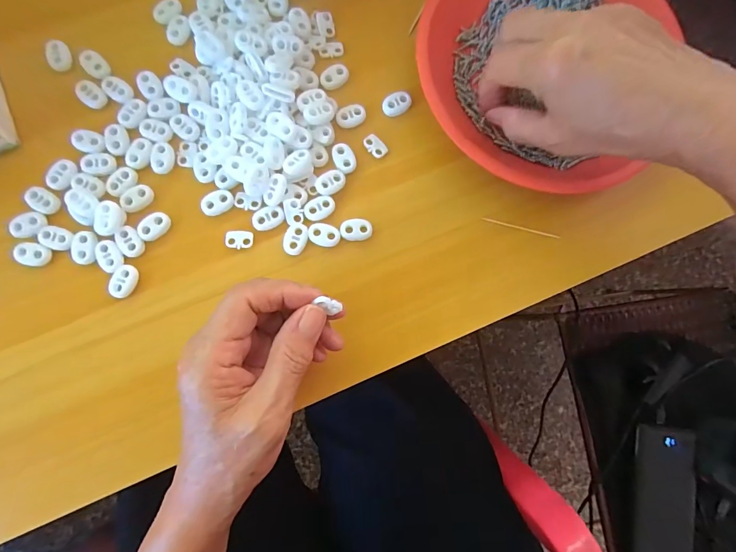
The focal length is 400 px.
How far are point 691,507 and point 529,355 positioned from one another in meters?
0.385

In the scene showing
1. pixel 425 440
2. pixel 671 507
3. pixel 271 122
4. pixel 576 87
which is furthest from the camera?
pixel 671 507

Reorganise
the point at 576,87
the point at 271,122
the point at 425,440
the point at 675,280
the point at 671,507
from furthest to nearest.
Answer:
the point at 675,280 > the point at 671,507 > the point at 425,440 > the point at 271,122 > the point at 576,87

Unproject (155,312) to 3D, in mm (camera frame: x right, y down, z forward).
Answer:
(-145, 25, 272)

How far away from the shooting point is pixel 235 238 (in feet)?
0.905

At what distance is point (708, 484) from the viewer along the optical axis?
44.5cm

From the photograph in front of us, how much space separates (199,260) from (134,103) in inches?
4.73

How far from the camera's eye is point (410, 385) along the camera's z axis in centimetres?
42.7

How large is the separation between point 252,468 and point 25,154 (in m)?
0.271

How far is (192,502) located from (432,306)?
18.4cm

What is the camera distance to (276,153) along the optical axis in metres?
0.272

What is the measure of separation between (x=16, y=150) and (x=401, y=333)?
299 mm

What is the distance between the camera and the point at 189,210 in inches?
10.94

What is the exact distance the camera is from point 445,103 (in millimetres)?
281

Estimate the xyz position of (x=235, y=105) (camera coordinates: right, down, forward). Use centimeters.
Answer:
(-9.2, -11.8, 27.5)

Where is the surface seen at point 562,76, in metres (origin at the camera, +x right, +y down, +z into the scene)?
(0.105, -0.108, 0.215)

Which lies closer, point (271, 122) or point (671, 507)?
point (271, 122)

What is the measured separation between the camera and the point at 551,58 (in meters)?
0.216

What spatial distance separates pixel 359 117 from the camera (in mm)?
292

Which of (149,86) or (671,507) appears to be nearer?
(149,86)

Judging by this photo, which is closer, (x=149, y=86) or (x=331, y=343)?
(x=331, y=343)

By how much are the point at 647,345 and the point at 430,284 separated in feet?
1.024

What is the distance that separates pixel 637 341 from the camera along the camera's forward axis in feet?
1.451
